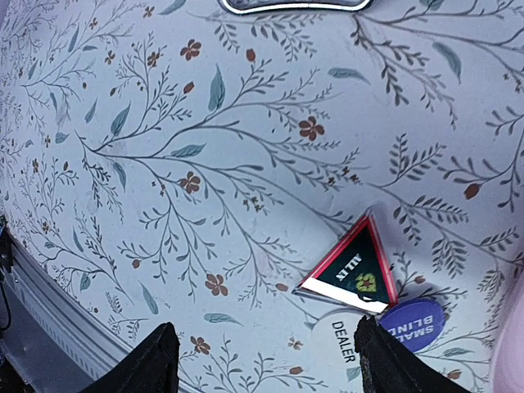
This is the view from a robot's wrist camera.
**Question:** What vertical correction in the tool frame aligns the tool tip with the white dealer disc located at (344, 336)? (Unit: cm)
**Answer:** The up/down offset of the white dealer disc located at (344, 336) from the tool axis, in the gripper's frame, is 6.3 cm down.

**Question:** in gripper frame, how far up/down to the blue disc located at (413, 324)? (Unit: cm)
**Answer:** For the arm to point straight at the blue disc located at (413, 324), its up/down shift in the gripper's frame is 4.0 cm down.

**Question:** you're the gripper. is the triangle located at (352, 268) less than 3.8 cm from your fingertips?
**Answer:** No.

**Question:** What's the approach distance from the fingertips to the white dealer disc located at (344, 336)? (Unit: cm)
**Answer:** Still 4.3 cm.

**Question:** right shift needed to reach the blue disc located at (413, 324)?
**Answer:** Yes.

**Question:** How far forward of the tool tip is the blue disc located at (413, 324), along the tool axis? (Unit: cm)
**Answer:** The blue disc located at (413, 324) is 2.8 cm ahead.

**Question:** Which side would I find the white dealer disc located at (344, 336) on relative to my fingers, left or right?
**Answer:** My answer: right.

